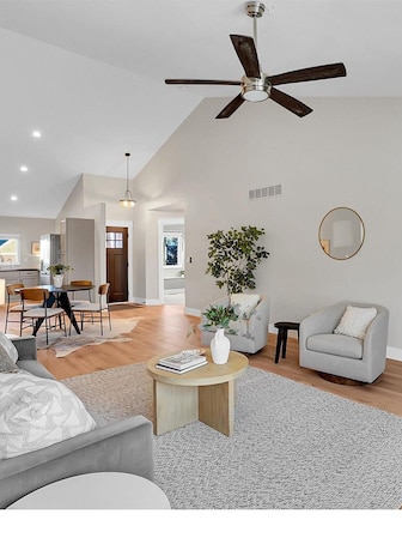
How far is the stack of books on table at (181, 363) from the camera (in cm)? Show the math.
Edge pixels: (157, 368), (203, 352)
Physical size ≈ 34.9 cm
Apparent size = √((203 − 157)² + (368 − 352)²) = 49 px
Focal length ≈ 360 px
Distance = focal length × physical size ÷ apparent size = 360 × 34.9 ÷ 49 = 256.4 cm
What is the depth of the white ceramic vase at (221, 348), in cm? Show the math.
Edge pixels: (220, 328), (220, 365)
Physical size ≈ 27.3 cm
Apparent size = 365 − 328 = 37 px
Distance = focal length × physical size ÷ apparent size = 360 × 27.3 ÷ 37 = 265.6 cm
